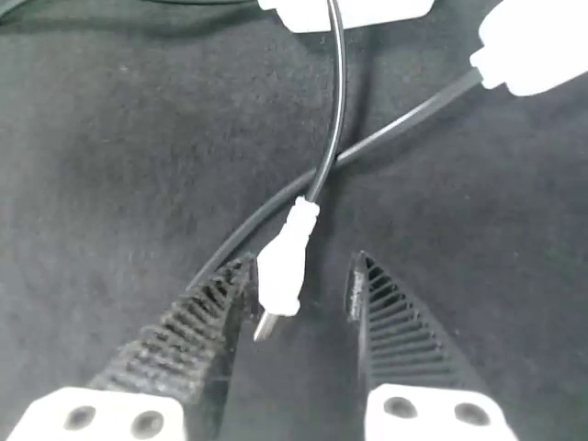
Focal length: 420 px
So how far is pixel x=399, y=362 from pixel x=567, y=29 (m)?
The actual distance between pixel x=399, y=362 and pixel x=567, y=29 is close to 0.10 meters.
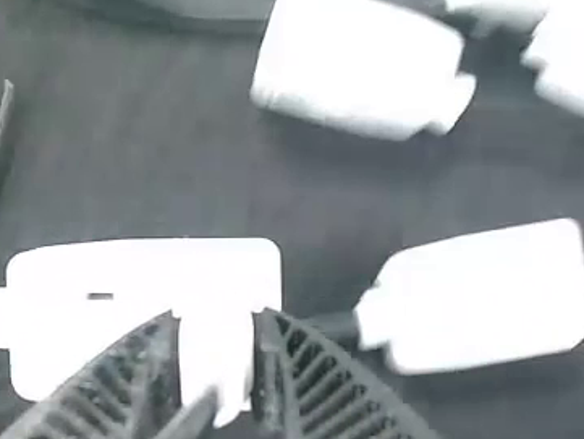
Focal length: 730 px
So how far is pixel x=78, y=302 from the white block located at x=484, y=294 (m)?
The actual distance between pixel x=78, y=302 and the white block located at x=484, y=294 is close to 0.10 meters.
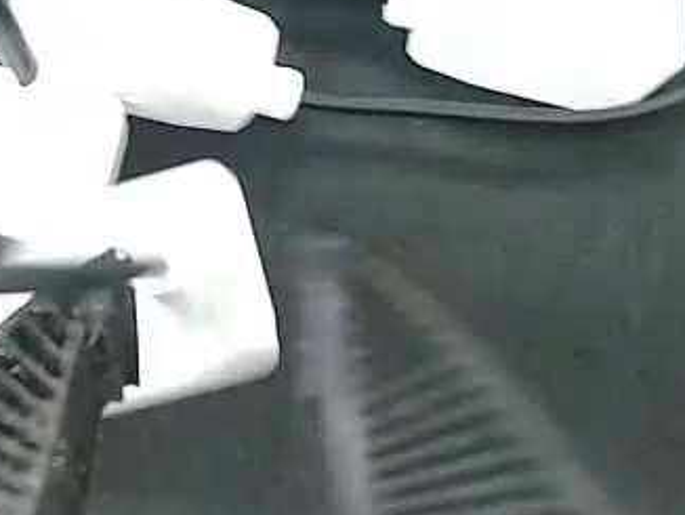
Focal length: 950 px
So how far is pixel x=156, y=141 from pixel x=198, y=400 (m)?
The actual distance between pixel x=156, y=141 and pixel x=198, y=400 is close to 0.05 meters.
